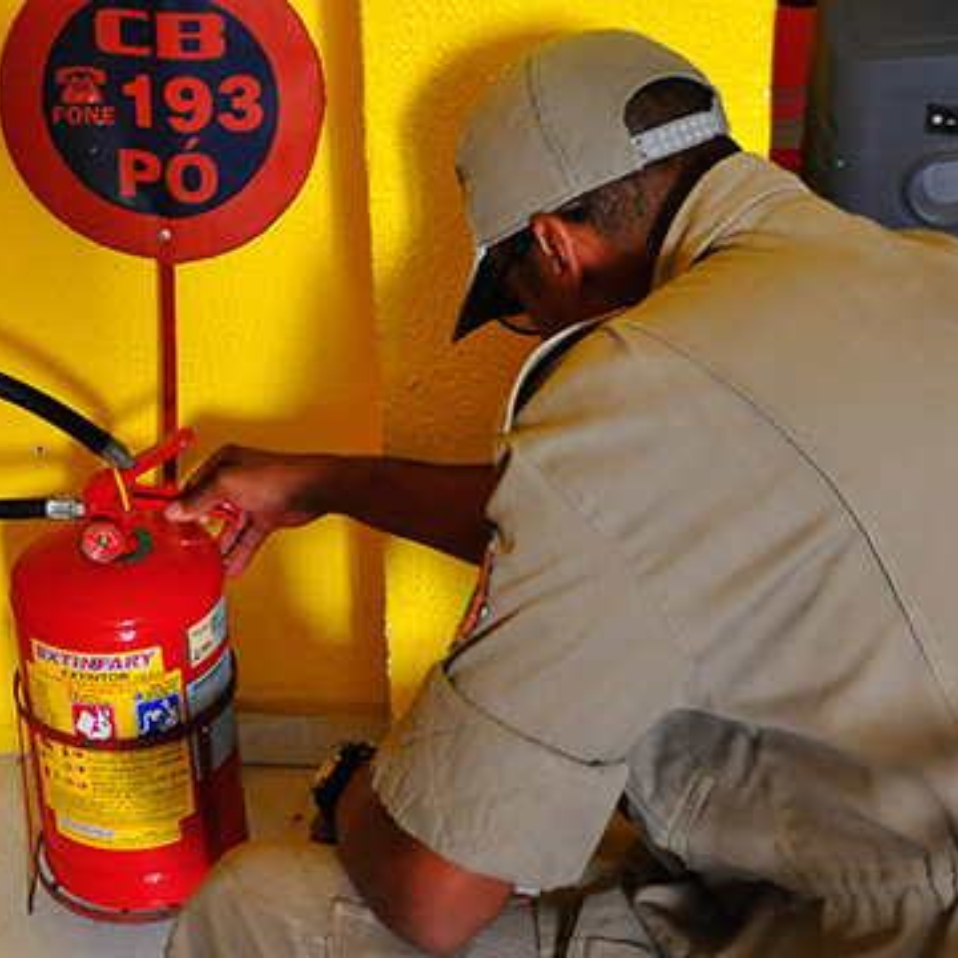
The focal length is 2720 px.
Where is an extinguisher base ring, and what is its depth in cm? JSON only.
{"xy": [83, 906], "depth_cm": 234.4}
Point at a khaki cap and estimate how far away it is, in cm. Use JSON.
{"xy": [562, 139], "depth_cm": 182.2}
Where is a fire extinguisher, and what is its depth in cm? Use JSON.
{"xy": [99, 658], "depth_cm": 214.4}
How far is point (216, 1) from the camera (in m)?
2.16
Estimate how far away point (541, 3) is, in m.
2.00
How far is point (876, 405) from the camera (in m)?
1.66
